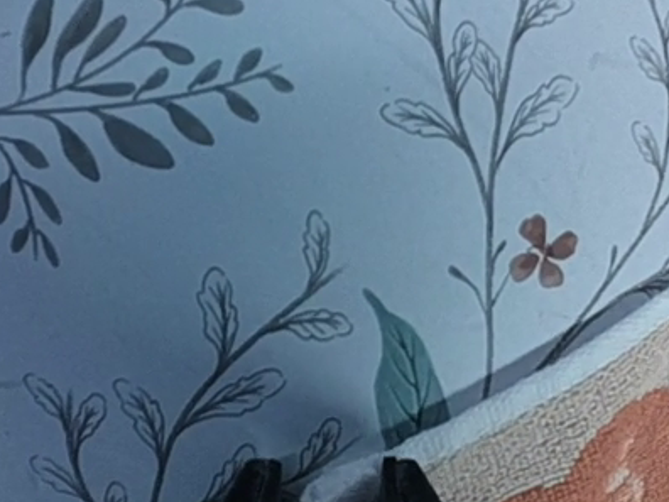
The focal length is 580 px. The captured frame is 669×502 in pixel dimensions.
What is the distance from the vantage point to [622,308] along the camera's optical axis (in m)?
0.107

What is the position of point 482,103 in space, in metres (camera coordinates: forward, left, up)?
(0.098, -0.027, 0.026)

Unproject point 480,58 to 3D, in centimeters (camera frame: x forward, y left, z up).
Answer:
(9.7, -2.6, 3.4)

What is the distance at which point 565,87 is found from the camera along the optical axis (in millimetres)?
100

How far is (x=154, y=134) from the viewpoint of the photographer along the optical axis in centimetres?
9.1

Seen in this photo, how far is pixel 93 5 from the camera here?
8.7 cm

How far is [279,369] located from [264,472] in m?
0.018

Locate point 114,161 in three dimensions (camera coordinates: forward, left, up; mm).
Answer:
(91, 37, 14)

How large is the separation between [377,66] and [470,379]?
0.193 feet

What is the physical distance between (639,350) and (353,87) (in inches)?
3.12

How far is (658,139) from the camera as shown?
0.104 meters

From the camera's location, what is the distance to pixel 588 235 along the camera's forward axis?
104 mm

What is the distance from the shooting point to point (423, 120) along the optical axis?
9.7 centimetres

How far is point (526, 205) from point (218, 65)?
2.36 inches

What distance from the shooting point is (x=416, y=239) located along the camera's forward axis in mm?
99

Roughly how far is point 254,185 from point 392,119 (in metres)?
0.026

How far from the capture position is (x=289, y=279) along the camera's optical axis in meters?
0.097

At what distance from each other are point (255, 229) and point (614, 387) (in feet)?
0.260
